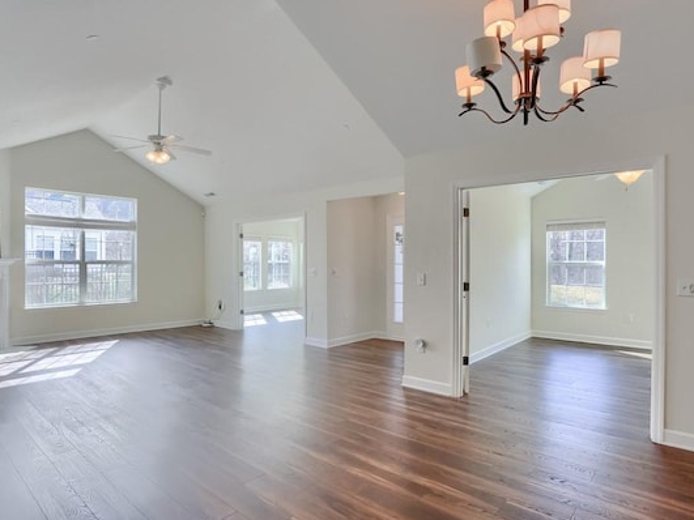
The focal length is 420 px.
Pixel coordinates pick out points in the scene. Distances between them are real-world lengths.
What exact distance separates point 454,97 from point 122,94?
3.90 metres

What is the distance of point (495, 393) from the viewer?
424cm

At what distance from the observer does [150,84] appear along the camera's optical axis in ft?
15.9

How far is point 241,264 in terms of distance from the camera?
8303 mm

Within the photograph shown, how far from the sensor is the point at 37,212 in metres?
6.76

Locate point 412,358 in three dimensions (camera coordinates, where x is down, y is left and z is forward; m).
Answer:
(1.03, -0.68, 4.39)

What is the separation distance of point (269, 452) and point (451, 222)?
2591 mm

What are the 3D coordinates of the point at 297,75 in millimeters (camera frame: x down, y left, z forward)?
(-1918, 517, 4335)

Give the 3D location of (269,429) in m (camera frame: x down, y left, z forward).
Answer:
(1.34, 0.61, 3.29)

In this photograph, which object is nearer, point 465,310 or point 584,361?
point 465,310

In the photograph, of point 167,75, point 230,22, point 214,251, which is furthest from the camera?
point 214,251

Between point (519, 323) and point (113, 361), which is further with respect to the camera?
point (519, 323)

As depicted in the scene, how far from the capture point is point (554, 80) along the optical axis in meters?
3.02

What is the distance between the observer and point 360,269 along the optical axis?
719 cm

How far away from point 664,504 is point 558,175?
93.1 inches

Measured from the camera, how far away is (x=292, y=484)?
8.13 ft

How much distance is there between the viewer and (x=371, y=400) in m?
4.01

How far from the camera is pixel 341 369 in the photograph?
204 inches

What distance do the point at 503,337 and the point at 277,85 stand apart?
4.82 meters

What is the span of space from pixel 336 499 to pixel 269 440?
913 mm

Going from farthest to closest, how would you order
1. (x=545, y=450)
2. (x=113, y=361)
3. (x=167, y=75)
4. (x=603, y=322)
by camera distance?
(x=603, y=322), (x=113, y=361), (x=167, y=75), (x=545, y=450)

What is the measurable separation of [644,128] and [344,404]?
3.29 m

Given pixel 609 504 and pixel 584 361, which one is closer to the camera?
pixel 609 504
